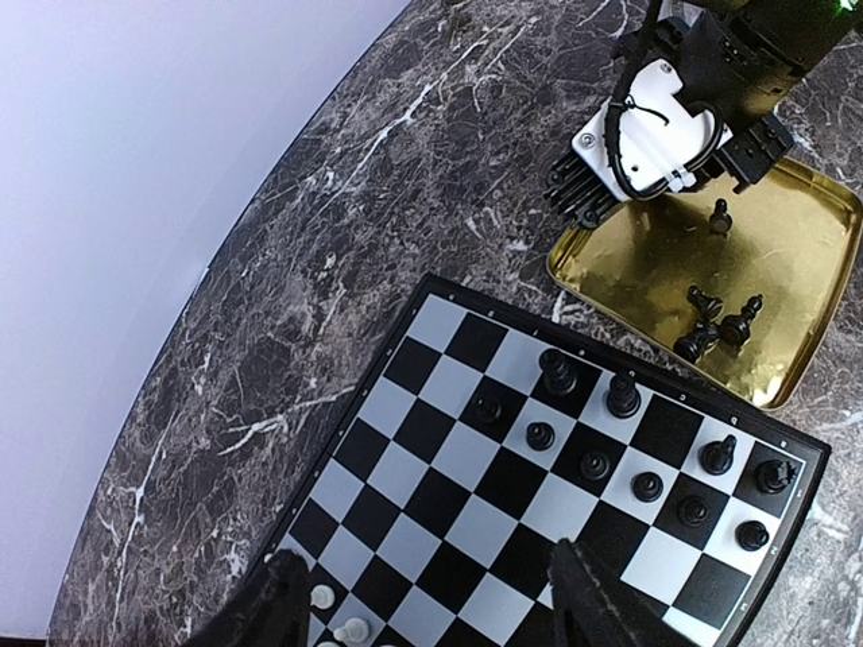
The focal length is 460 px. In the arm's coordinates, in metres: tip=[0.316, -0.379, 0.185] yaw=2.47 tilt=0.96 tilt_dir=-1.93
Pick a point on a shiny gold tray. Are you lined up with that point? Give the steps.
Shiny gold tray: at (789, 248)
Where the gripper would land, going straight down: (552, 550)
Offset right in the picture ≈ 0.182 m
Offset up in the picture ≈ 0.151 m
Picture right, in the arm's axes = (cos(yaw), sin(yaw)) = (cos(2.47), sin(2.47)) = (-0.783, 0.622)
Picture up, in the arm's axes = (-sin(yaw), cos(yaw)) = (-0.622, -0.783)
Move = offset right × picture right + offset up × picture up = 0.182 × (-0.783, 0.622) + 0.151 × (-0.622, -0.783) = (-0.236, -0.005) m
Goal = tip + move = (0.316, -0.379) + (-0.236, -0.005) = (0.080, -0.384) m
Length of the move = √((-0.236)² + (-0.005)²) = 0.236 m
Lined up (within 0.02 m)? 0.236 ≥ 0.02, so no
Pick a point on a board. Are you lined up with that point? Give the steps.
Board: at (429, 515)
Where the gripper would land, going straight down: (552, 550)
Offset right in the picture ≈ -0.066 m
Offset up in the picture ≈ 0.024 m
Picture right, in the arm's axes = (cos(yaw), sin(yaw)) = (cos(2.47), sin(2.47)) = (-0.783, 0.622)
Picture up, in the arm's axes = (-sin(yaw), cos(yaw)) = (-0.622, -0.783)
Move = offset right × picture right + offset up × picture up = -0.066 × (-0.783, 0.622) + 0.024 × (-0.622, -0.783) = (0.037, -0.060) m
Goal = tip + move = (0.316, -0.379) + (0.037, -0.060) = (0.353, -0.439) m
Length of the move = √(0.037² + (-0.060)²) = 0.070 m
Lined up (within 0.02 m)? 0.070 ≥ 0.02, so no
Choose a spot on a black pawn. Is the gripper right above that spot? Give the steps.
Black pawn: at (558, 370)
Where the gripper would land, going straight down: (552, 550)
Offset right in the picture ≈ 0.017 m
Offset up in the picture ≈ 0.096 m
Picture right, in the arm's axes = (cos(yaw), sin(yaw)) = (cos(2.47), sin(2.47)) = (-0.783, 0.622)
Picture up, in the arm's axes = (-sin(yaw), cos(yaw)) = (-0.622, -0.783)
Move = offset right × picture right + offset up × picture up = 0.017 × (-0.783, 0.622) + 0.096 × (-0.622, -0.783) = (-0.073, -0.065) m
Goal = tip + move = (0.316, -0.379) + (-0.073, -0.065) = (0.243, -0.444) m
Length of the move = √((-0.073)² + (-0.065)²) = 0.098 m
Lined up (within 0.02 m)? 0.098 ≥ 0.02, so no
